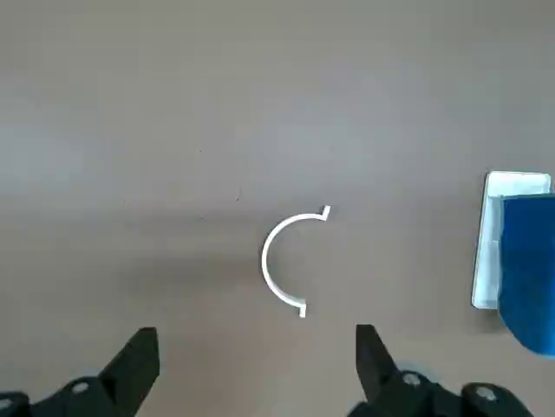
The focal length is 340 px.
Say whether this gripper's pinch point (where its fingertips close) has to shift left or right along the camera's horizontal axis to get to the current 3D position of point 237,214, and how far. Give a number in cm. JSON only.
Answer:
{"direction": "left", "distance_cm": 6.2}

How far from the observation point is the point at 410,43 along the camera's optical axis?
0.546 m

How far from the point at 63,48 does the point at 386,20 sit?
1.721 ft

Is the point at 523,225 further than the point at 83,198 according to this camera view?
No

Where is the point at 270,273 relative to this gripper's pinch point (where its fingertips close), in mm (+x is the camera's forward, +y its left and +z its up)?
(425, 6, -54)

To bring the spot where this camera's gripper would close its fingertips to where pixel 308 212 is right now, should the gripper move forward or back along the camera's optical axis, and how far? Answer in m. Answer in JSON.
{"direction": "forward", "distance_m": 0.416}

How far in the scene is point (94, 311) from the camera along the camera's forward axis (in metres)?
0.582

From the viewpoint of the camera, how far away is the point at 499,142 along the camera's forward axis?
563 mm

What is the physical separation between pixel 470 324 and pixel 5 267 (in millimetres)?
818

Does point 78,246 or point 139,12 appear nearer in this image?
point 139,12

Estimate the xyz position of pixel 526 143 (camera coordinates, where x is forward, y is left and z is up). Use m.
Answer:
(0.564, -0.420, 0.112)

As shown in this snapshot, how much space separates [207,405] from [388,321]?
1.170 feet

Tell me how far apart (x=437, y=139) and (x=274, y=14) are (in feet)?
1.109

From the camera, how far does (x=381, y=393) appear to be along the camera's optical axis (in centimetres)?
9.2

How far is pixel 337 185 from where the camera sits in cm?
56.8

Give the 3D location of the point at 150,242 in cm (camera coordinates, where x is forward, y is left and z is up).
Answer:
(57.3, 21.9, -5.6)

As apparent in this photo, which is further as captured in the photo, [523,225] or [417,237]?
[417,237]

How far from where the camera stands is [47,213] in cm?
56.4

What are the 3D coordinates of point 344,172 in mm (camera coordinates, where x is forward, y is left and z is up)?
(566, -111, 63)

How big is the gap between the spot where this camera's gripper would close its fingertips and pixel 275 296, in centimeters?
44.0

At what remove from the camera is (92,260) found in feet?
1.881

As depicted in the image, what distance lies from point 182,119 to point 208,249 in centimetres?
22.2

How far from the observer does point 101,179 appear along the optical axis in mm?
560

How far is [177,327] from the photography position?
0.587 meters

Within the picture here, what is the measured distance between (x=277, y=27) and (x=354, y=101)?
0.567ft
